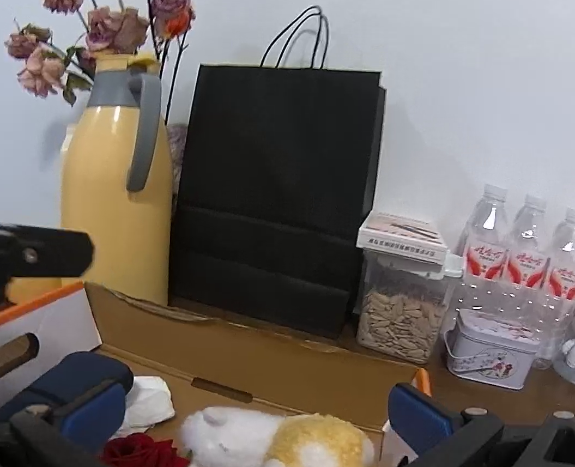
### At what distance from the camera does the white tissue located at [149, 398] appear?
298 millimeters.

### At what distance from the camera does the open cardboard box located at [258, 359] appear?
329 millimeters.

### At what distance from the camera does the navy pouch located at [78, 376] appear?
258 millimeters.

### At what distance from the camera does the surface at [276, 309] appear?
511 millimeters.

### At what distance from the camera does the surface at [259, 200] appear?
511 millimeters.

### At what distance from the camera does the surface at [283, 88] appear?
486 millimeters.

